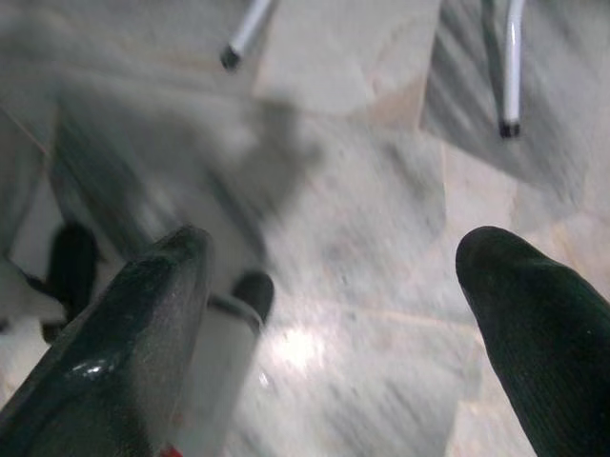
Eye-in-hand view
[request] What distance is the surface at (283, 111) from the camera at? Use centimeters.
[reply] 67.2cm.
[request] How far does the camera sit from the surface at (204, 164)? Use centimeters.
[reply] 65.5cm.
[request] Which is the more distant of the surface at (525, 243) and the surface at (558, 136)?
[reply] The surface at (558, 136).
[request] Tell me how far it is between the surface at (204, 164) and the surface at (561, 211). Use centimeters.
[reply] 64.6cm.
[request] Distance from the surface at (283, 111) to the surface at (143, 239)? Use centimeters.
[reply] 32.2cm.
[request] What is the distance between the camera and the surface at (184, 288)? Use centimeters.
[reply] 7.7cm.
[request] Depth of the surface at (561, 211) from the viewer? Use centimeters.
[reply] 69.5cm.
